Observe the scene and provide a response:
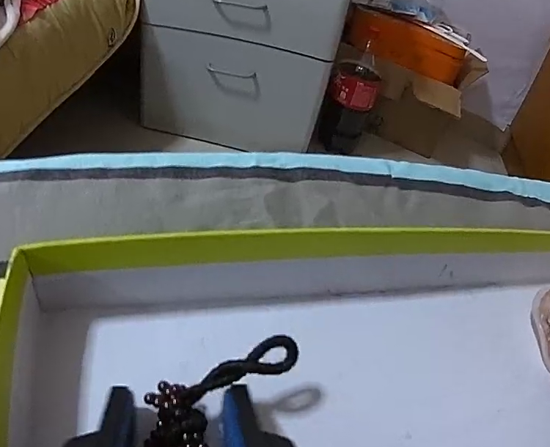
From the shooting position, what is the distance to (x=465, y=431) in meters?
0.141

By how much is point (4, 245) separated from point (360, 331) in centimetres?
13.7

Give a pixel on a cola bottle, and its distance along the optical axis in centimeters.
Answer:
[356,95], 96.2 centimeters

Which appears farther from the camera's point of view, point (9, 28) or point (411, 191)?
point (9, 28)

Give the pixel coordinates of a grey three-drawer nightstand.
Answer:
(242,22)

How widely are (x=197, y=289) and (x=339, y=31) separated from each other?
2.507ft

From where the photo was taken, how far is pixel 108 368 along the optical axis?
0.126 m

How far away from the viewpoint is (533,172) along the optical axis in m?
1.092

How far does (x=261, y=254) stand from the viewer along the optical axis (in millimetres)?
141

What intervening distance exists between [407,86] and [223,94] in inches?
17.69

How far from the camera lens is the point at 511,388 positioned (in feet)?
0.520

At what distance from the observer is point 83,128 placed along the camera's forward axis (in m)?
0.957

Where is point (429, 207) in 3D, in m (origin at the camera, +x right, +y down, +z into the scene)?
(0.078, -0.010, 0.219)

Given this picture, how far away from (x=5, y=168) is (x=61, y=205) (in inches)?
1.57

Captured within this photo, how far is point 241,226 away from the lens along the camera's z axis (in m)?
0.180

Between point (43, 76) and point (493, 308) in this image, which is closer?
point (493, 308)

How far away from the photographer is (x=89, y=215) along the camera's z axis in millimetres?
167

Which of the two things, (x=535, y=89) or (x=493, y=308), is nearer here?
(x=493, y=308)

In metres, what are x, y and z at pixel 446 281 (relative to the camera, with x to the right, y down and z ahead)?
(0.073, 0.022, 0.180)

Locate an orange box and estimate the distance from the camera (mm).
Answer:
(411, 44), 987 mm
